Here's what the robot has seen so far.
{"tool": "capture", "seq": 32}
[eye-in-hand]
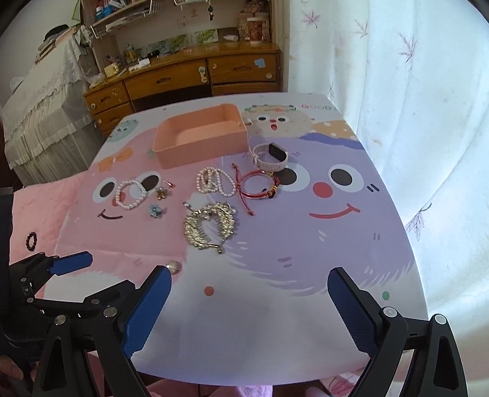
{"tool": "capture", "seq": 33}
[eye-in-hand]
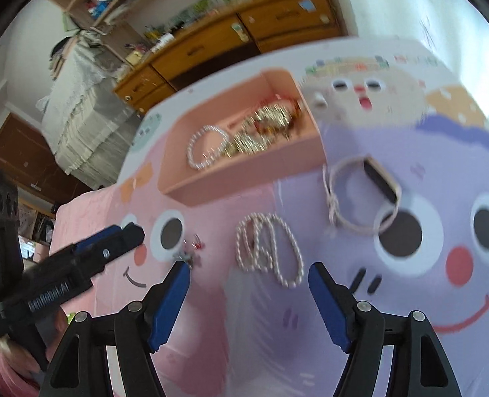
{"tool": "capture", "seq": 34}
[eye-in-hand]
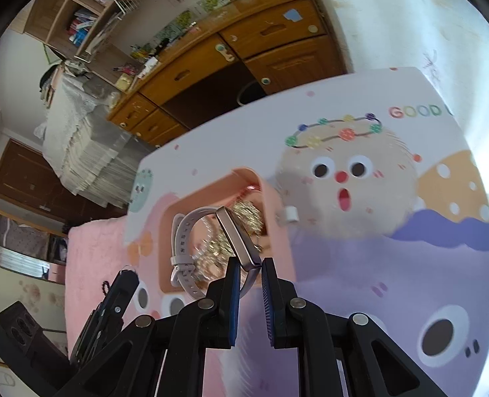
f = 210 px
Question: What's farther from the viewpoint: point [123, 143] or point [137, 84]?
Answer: Point [123, 143].

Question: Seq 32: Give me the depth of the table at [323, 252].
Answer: 0.249 metres.

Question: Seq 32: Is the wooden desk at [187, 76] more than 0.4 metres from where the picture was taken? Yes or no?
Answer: Yes.

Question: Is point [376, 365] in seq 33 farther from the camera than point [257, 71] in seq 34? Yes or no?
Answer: No.

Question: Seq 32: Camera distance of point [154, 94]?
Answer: 0.966 metres.

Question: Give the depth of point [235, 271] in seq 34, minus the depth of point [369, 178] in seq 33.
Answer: -0.054 metres.

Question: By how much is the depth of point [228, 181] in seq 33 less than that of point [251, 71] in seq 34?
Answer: 0.501 metres.

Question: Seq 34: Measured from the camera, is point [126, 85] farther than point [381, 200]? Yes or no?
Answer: Yes.

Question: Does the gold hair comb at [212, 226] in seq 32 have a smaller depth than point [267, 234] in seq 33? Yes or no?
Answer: No.

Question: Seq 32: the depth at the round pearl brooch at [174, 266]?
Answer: 0.250 metres.

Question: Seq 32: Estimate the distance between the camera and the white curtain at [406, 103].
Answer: 0.209 metres.

